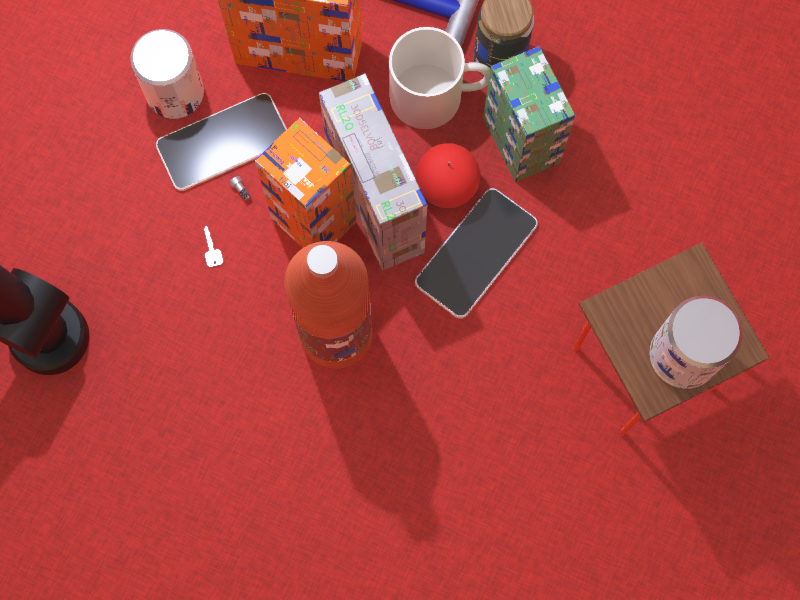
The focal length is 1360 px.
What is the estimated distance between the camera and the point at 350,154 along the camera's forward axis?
1.519 metres

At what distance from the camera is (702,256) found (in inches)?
58.20

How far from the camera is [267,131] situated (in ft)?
5.623

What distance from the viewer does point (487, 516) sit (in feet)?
5.241

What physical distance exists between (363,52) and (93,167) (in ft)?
1.223

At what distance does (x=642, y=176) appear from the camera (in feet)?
5.601

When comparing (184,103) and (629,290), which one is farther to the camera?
(184,103)

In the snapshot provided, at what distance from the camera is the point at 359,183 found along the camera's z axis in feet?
5.001

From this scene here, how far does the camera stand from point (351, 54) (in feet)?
5.443

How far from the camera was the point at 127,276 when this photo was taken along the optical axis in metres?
1.673

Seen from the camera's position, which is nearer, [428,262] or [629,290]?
[629,290]

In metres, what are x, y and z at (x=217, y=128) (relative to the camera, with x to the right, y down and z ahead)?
(-0.230, -0.216, 1.715)

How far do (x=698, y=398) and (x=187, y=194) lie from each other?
67.5 centimetres

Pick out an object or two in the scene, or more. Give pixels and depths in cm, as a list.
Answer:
- box (307, 186): 148.7 cm
- phone (220, 141): 171.0 cm

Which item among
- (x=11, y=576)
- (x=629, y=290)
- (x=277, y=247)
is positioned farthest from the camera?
(x=277, y=247)

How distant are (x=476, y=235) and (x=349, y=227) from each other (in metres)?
0.157

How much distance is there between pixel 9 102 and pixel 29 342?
38.5cm

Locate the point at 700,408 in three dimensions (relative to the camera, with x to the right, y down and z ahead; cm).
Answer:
(36.0, 13.0, 163.1)
